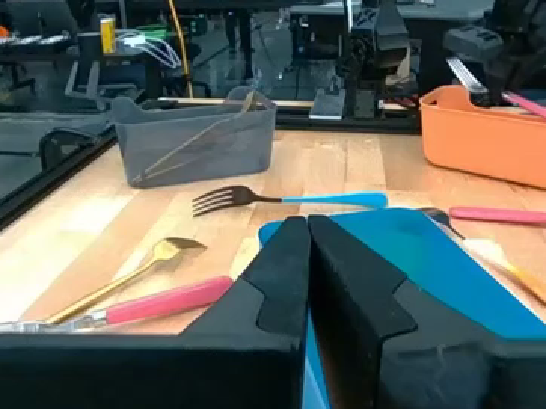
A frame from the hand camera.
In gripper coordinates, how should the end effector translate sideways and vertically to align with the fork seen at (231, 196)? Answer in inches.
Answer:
Left: 1.6 inches, down: 6.7 inches.
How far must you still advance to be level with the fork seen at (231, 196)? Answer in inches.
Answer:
Approximately 15.0 inches.
